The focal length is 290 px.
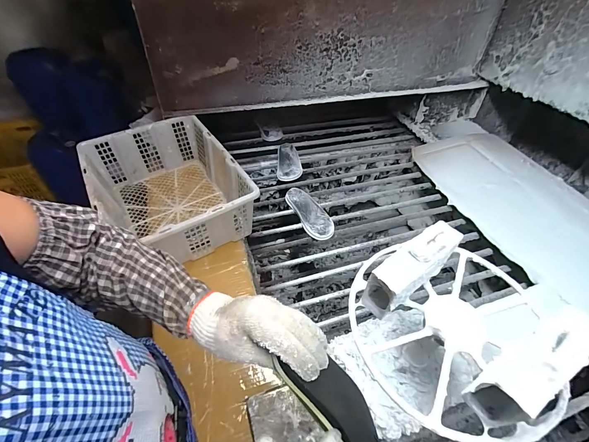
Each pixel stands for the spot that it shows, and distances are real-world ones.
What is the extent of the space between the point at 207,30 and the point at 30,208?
2.421ft

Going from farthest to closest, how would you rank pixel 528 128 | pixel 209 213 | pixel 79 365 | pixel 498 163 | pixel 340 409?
pixel 528 128 > pixel 498 163 > pixel 209 213 > pixel 340 409 > pixel 79 365

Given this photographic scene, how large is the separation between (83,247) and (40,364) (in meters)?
0.178

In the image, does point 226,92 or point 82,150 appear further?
point 226,92

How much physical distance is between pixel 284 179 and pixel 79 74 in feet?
4.851

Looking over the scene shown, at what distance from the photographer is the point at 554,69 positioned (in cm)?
100.4

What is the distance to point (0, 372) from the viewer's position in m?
0.195

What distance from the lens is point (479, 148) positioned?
3.869ft

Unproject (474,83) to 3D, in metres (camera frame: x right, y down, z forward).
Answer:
(0.777, -0.595, 1.259)

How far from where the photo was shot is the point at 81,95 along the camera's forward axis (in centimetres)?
164.8

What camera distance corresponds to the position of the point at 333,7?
907mm

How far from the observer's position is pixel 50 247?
326 mm

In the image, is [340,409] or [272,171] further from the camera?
[272,171]

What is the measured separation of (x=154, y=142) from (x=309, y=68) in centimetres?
58.1

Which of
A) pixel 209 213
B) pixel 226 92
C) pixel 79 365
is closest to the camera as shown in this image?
pixel 79 365

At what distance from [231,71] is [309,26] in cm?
28.6

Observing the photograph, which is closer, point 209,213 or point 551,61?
point 209,213

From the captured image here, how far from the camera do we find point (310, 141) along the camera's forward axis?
1.284 m

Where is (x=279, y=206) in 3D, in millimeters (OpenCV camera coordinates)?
(-67, -65, 1290)

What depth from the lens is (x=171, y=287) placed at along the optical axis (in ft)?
1.208

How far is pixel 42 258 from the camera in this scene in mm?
323

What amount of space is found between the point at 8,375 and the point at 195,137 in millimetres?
907

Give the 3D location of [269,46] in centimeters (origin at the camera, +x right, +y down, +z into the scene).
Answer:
(-7.9, -55.1, 91.9)
